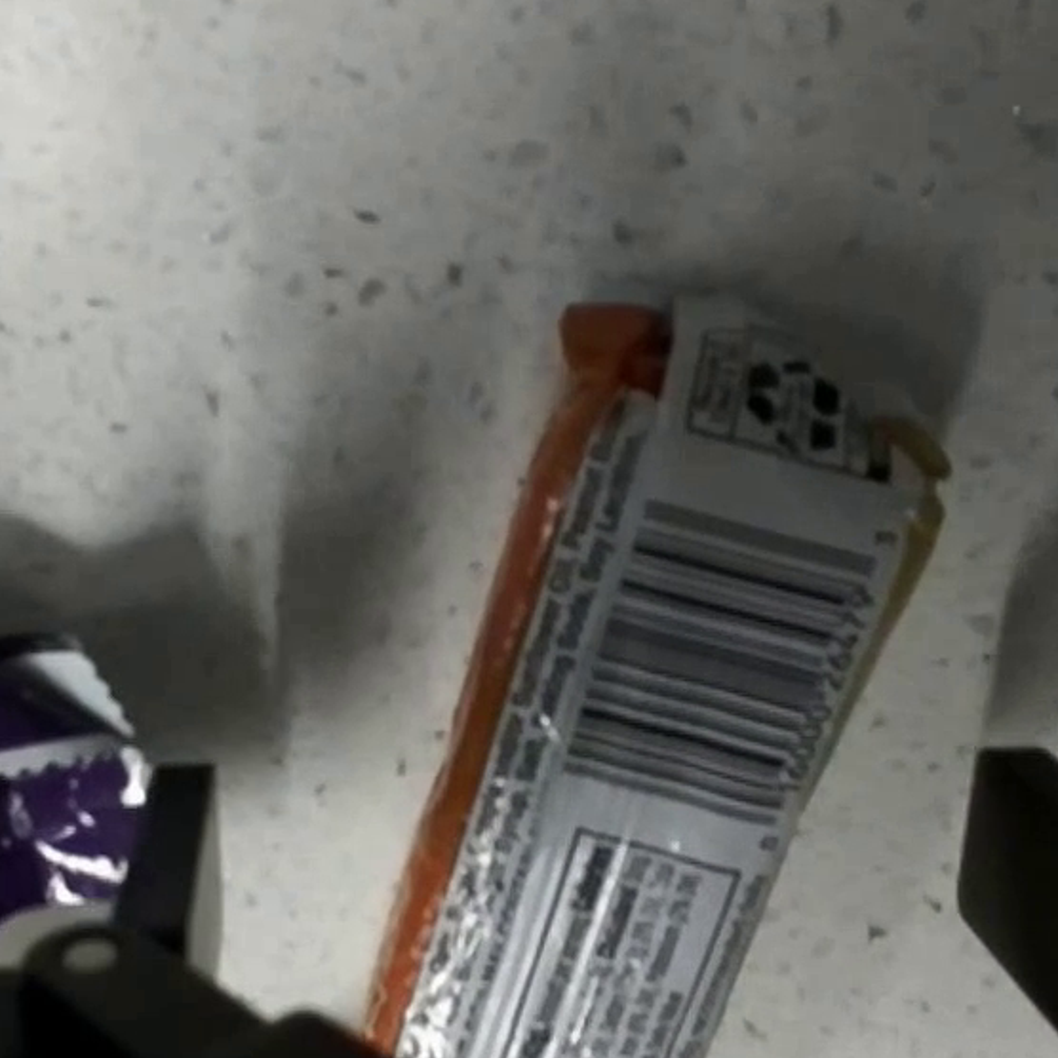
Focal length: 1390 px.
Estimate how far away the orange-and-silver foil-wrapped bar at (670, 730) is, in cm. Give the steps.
Actual size: about 4.0 cm
Edges: (466, 672), (820, 774)
Size in pixels = sqrt((820 - 466)^2 + (774 - 672)^2) = 368 px
Distance from the camera = focal length * actual size / size in pixels = 1390 * 4.0 / 368 = 15.1 cm
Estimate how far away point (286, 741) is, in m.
0.184
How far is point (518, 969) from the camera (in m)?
0.163
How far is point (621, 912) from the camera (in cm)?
15.9
